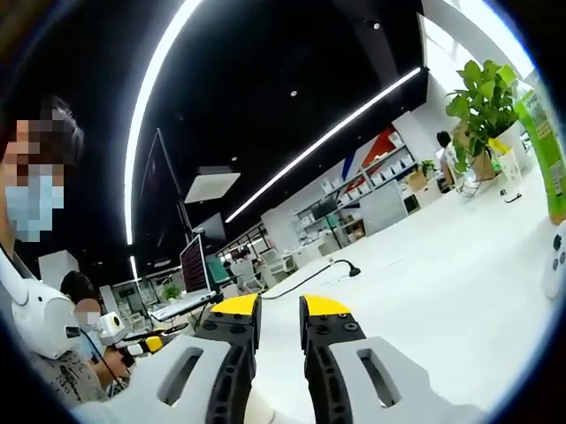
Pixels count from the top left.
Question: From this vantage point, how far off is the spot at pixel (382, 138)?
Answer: 166.8 in.

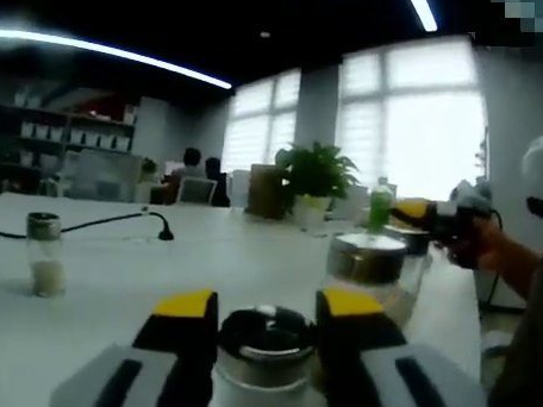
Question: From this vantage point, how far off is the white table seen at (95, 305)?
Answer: 8.2 in.

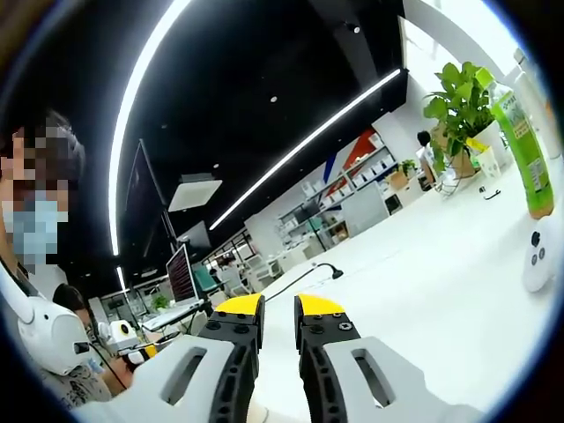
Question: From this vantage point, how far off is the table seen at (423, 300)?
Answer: 7.0 in.

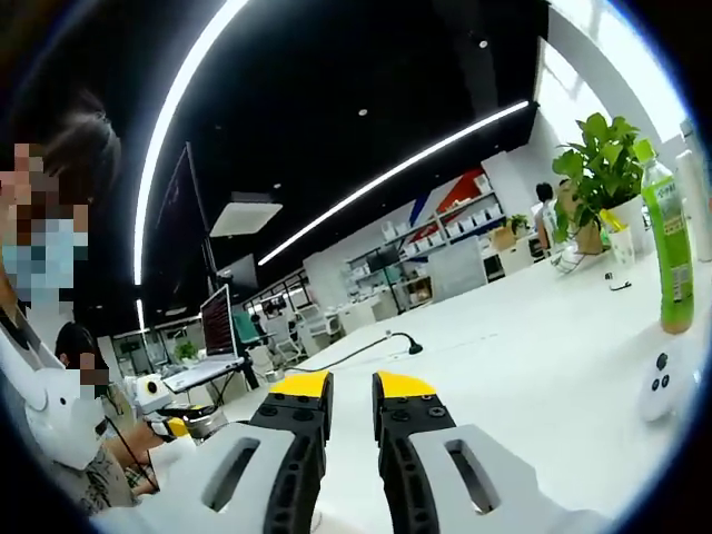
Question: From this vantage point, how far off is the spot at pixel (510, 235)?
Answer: 88.0 in.

